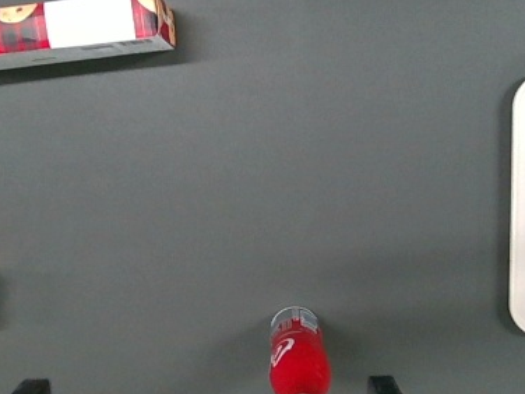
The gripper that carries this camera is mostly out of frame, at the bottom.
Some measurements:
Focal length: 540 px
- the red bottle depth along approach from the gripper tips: 26.5 cm.
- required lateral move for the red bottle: Right.
